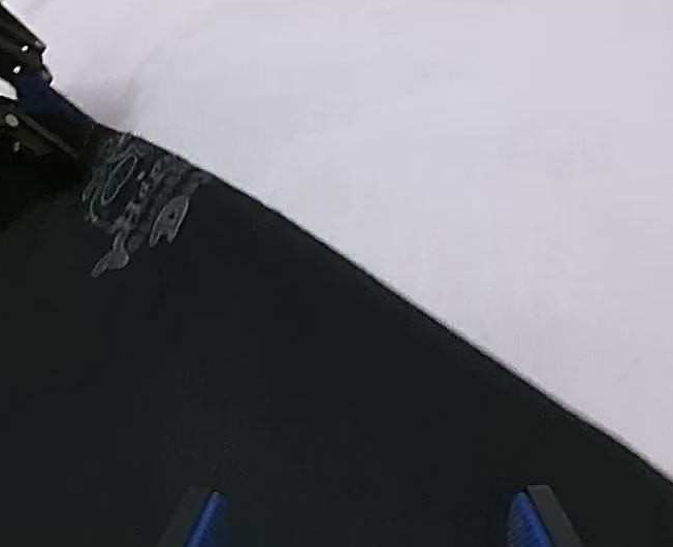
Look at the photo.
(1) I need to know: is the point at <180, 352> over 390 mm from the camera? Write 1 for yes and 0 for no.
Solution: 0
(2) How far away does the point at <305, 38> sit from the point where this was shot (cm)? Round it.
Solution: Close to 32 cm.
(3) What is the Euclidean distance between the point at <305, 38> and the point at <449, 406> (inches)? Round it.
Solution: Estimated: 9 in.
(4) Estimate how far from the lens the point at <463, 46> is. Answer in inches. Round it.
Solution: 11 in, roughly.
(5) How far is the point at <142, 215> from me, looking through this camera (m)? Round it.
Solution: 0.24 m, roughly.
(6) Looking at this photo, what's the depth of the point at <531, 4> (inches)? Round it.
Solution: The camera is 12 in from the point at <531, 4>.
